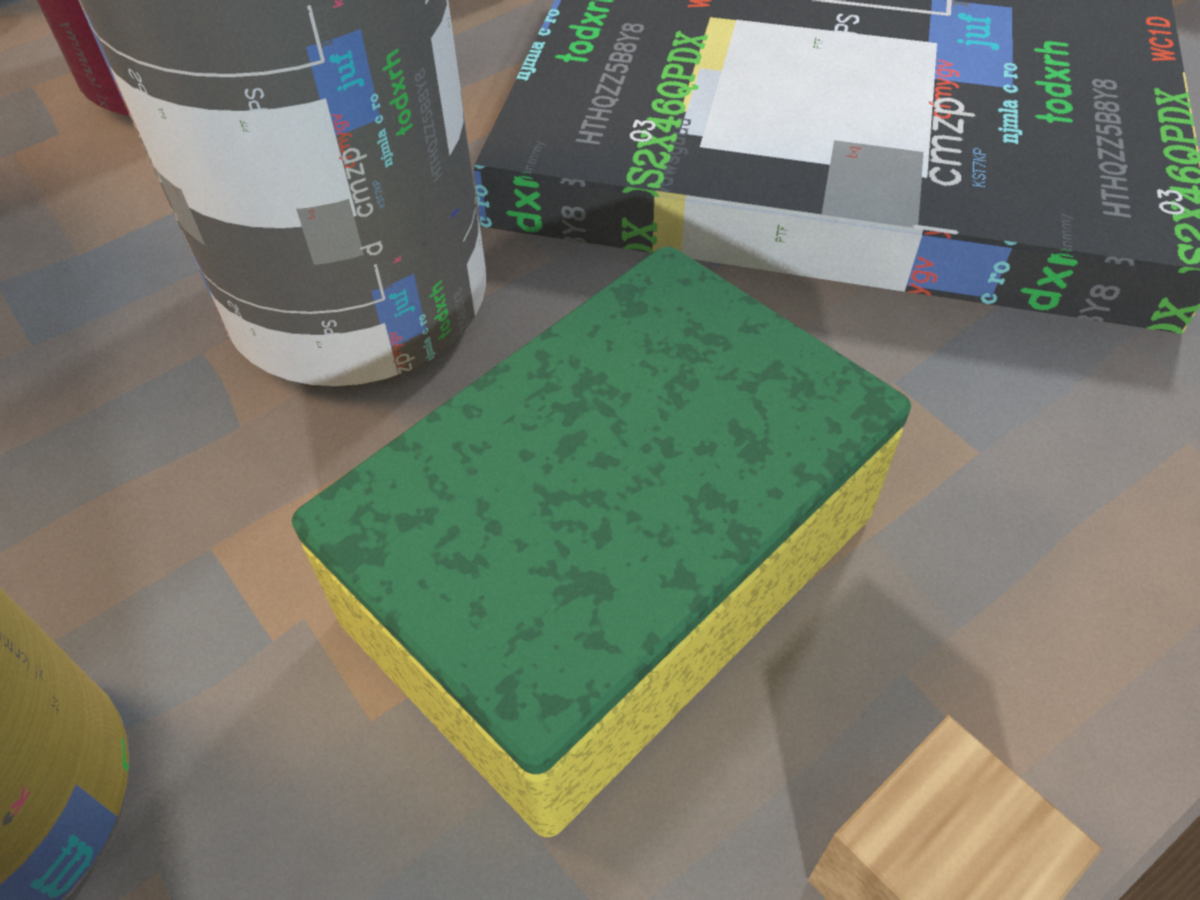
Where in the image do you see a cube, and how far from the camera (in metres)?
[954, 833], 0.149 metres

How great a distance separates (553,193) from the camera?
25.7cm

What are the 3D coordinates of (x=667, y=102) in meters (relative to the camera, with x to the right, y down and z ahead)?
(0.018, -0.093, 0.272)

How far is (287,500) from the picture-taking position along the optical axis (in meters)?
0.220

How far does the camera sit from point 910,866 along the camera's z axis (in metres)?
0.147

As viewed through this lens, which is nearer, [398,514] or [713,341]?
[398,514]

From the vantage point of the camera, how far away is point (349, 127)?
0.594 feet

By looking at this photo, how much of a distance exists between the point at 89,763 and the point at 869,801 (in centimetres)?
12.4

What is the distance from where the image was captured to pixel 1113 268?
0.772ft

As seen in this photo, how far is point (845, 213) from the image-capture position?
0.244 metres

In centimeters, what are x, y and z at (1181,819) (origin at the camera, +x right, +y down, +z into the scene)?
(10.2, 6.5, 17.8)

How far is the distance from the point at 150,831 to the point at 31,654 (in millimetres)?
45

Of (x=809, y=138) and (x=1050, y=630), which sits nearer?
(x=1050, y=630)

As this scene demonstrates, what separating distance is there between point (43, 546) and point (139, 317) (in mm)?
67

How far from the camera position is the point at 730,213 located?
249mm

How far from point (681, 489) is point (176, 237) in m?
0.172

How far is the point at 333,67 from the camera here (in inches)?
6.75

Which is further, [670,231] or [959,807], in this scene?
[670,231]
